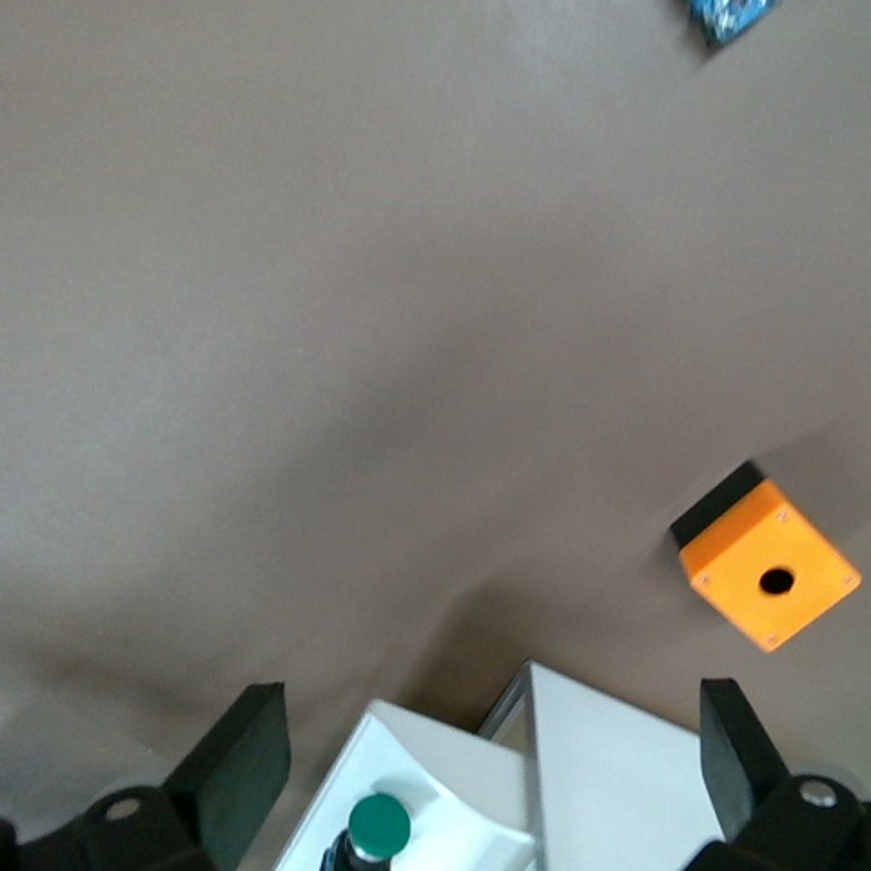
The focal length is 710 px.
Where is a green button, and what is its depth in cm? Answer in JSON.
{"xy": [380, 821], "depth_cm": 37.8}
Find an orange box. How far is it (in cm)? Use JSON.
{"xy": [755, 557], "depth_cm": 40.6}
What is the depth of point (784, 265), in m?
0.402
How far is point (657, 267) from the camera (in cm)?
40.0
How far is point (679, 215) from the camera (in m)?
0.389
